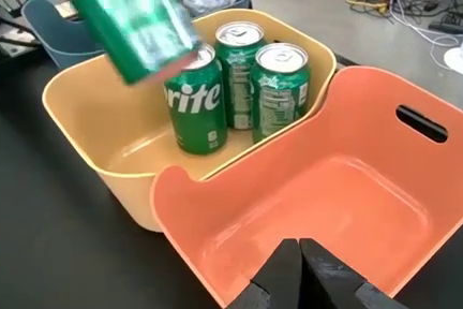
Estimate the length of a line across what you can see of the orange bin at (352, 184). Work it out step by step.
True span ≈ 19.1 cm
Edges: (299, 125), (394, 294)
Span in pixels = √((394 - 299)² + (294 - 125)²) = 194 px
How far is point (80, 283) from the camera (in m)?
0.337
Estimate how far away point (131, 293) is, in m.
0.332
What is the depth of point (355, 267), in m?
0.345
